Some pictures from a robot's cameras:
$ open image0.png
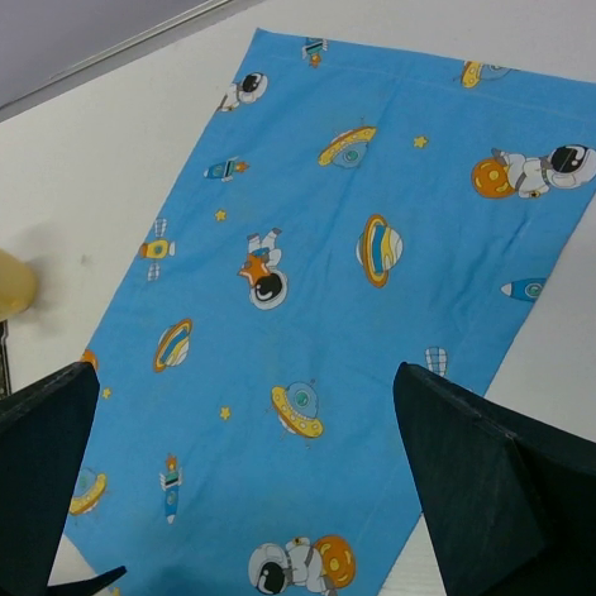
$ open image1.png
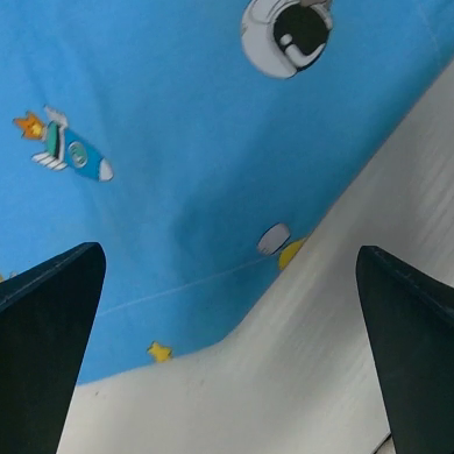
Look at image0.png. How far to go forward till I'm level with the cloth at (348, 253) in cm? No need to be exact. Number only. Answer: 23
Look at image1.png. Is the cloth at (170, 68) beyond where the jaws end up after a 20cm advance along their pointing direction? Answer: No
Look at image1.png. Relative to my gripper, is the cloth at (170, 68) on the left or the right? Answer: left
